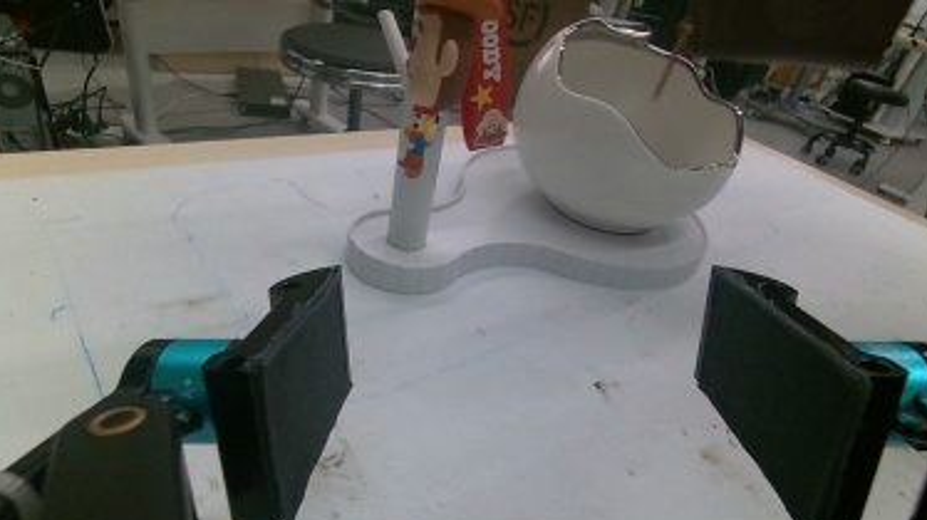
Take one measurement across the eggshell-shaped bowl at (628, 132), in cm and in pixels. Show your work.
Actual size ≈ 12.1 cm
Edge pixels: (539, 56), (697, 206)
Size in the image = sqrt((697 - 539)^2 + (206 - 56)^2) = 218 px
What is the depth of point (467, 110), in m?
0.229
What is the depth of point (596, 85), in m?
0.348
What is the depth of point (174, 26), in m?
1.604
